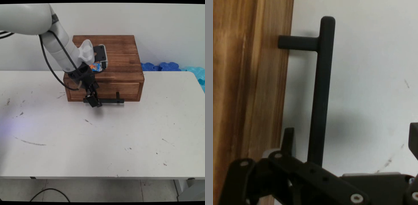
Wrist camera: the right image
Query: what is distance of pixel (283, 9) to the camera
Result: That's 26.7 centimetres.
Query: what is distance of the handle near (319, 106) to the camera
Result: That's 24.8 centimetres.
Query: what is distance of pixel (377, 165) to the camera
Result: That's 29.9 centimetres.
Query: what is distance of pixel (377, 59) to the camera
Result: That's 30.5 centimetres.
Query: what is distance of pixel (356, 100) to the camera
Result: That's 30.5 centimetres.
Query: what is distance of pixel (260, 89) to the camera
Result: That's 21.2 centimetres.
